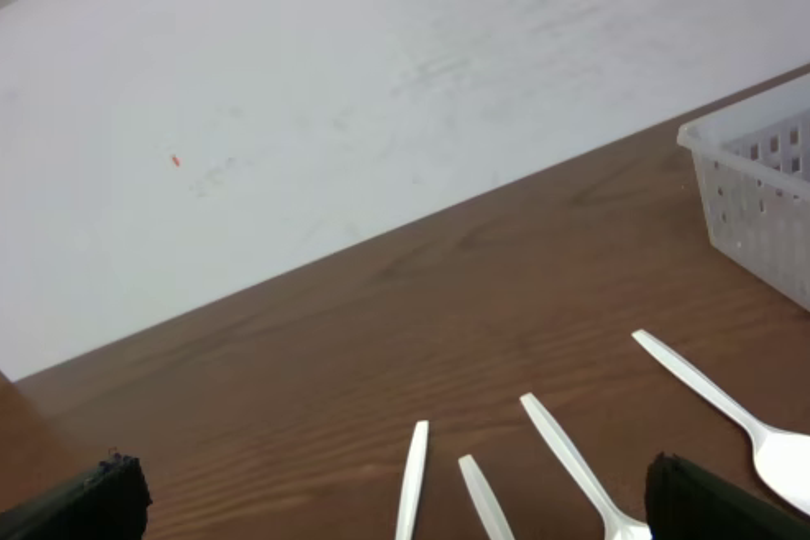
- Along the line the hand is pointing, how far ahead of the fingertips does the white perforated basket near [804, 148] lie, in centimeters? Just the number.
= 29
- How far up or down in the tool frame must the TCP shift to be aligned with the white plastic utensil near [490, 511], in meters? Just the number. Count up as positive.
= -0.15
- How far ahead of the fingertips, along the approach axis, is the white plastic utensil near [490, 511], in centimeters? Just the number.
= 13
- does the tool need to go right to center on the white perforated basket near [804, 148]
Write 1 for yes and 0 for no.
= 1
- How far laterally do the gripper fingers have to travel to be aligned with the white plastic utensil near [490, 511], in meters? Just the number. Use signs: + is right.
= 0.05
